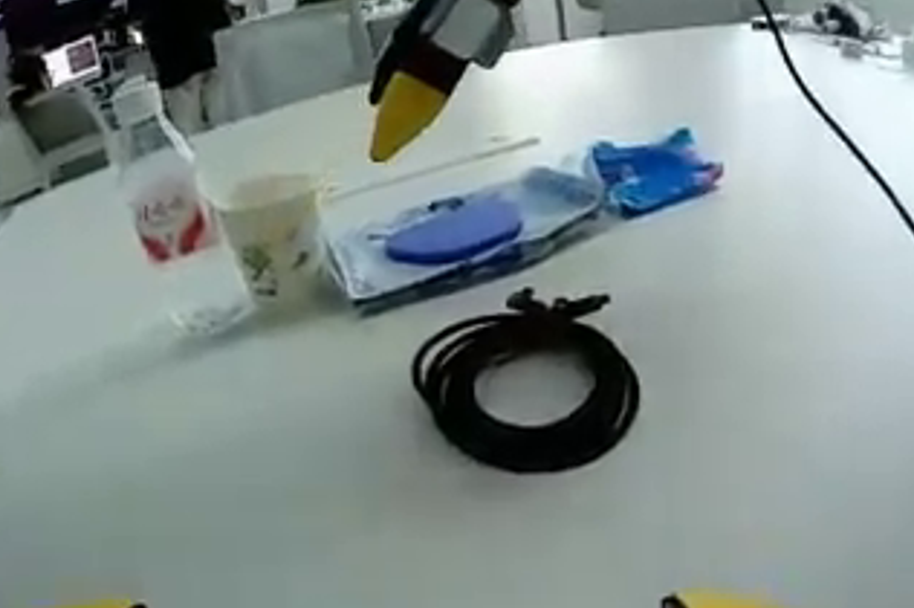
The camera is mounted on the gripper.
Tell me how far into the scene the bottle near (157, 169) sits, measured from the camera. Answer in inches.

13.8in

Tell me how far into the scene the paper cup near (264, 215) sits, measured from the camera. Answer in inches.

14.7in

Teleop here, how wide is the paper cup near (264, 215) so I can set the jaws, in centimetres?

6.2cm

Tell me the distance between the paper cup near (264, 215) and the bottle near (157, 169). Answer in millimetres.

76mm

